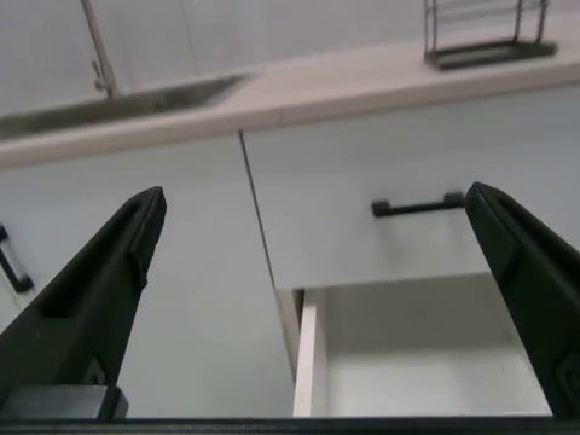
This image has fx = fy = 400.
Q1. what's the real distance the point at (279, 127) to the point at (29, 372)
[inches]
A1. Going straight from the point at (279, 127) to the point at (29, 372) covers 15.5 inches.

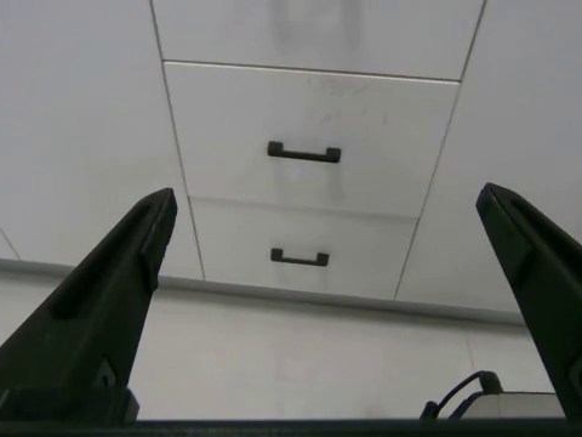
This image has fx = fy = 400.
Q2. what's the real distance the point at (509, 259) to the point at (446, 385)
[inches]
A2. Going straight from the point at (509, 259) to the point at (446, 385) covers 28.5 inches.

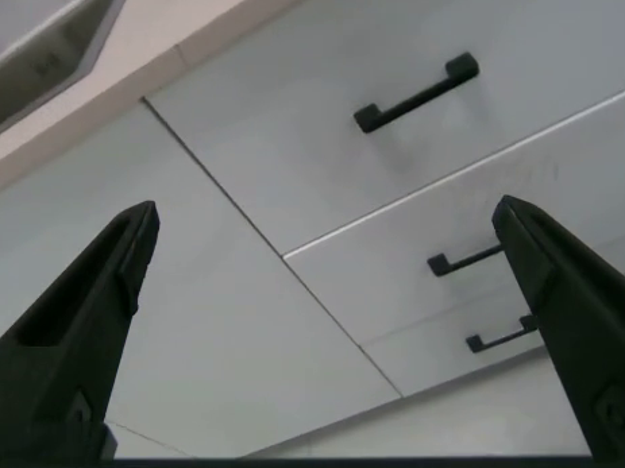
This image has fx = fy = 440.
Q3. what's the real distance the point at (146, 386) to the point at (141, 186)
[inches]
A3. Going straight from the point at (146, 386) to the point at (141, 186) covers 13.0 inches.

